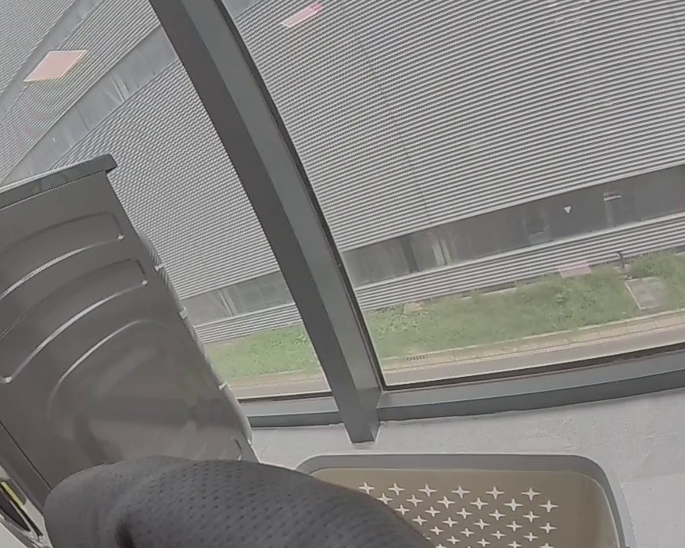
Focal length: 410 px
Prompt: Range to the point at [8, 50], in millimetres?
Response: 926

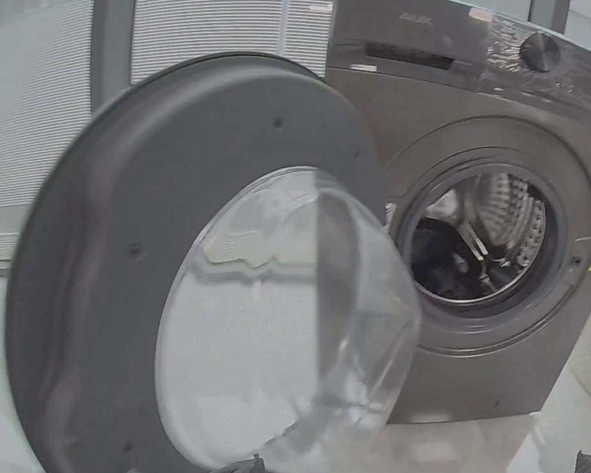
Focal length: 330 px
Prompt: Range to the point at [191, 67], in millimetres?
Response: 197

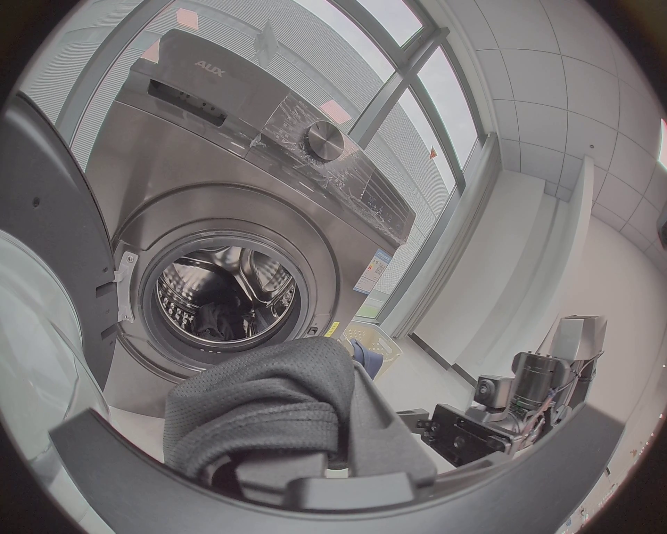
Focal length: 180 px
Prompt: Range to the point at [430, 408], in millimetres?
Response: 1002

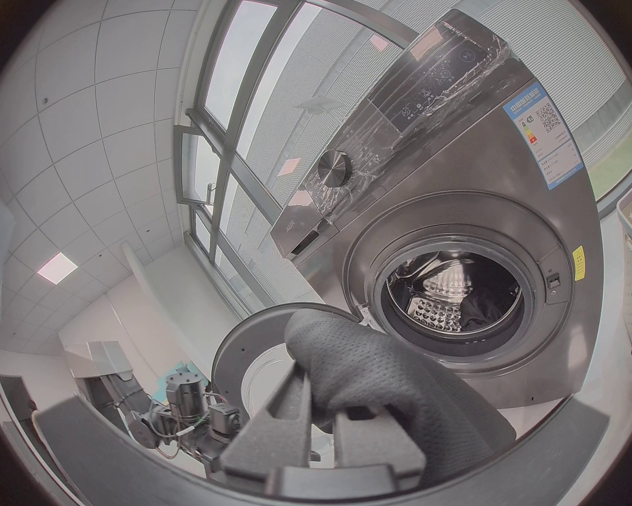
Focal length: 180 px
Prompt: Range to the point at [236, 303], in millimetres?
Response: 3525

